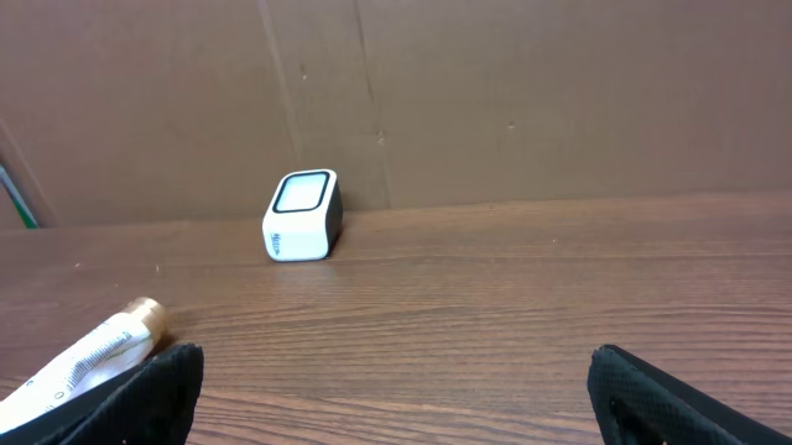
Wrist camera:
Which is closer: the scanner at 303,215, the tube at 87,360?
tube
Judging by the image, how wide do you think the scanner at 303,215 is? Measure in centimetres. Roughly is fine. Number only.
11
